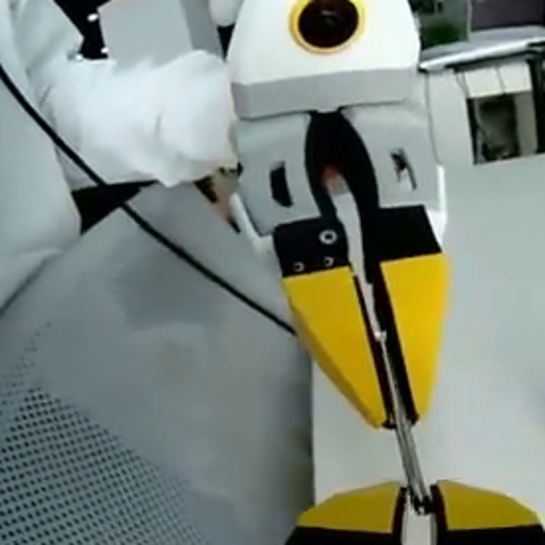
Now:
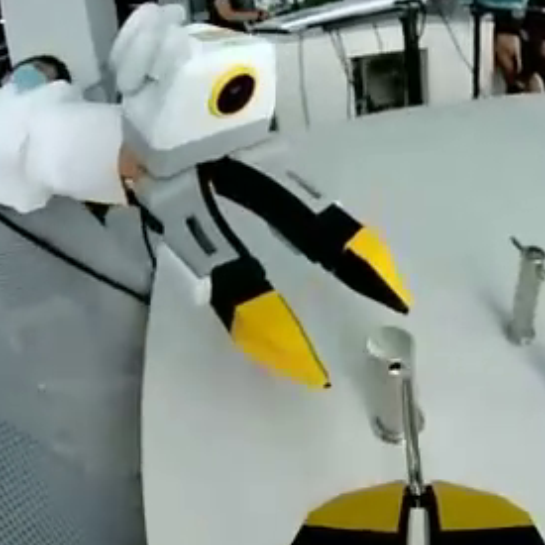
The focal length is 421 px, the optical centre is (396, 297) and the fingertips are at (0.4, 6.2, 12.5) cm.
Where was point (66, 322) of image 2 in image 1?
[218, 348]
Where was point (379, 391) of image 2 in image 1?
out of view
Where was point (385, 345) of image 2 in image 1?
out of view
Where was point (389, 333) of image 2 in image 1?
out of view
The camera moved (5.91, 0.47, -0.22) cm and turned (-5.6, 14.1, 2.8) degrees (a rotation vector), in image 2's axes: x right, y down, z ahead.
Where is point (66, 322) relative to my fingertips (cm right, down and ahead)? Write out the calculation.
In image 1: (218, 348)
Lens distortion: too large to triangulate
Depth by eye ≈ 23.2 cm
Right of the camera ≈ -23.6 cm
Down from the camera ≈ 1.7 cm
From the fingertips = (right, down, depth) - fingertips = (-23.6, 1.7, 23.2) - (0.4, 6.2, 12.5) = (-24.0, -4.5, 10.7) cm
Between the fingers? no
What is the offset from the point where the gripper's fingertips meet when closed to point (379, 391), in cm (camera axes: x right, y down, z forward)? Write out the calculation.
In image 1: out of view, so can't triangulate
Depth by eye ≈ 18.6 cm
Right of the camera = (x - centre x) * depth / focal length = (379 - 396) * 18.6 / 421 = -0.8 cm
Down from the camera = (y - centre y) * depth / focal length = (391 - 297) * 18.6 / 421 = 4.2 cm
From the fingertips = (right, down, depth) - fingertips = (-0.8, 4.2, 18.6) - (0.4, 6.2, 12.5) = (-1.2, -2.0, 6.1) cm
Between the fingers? no
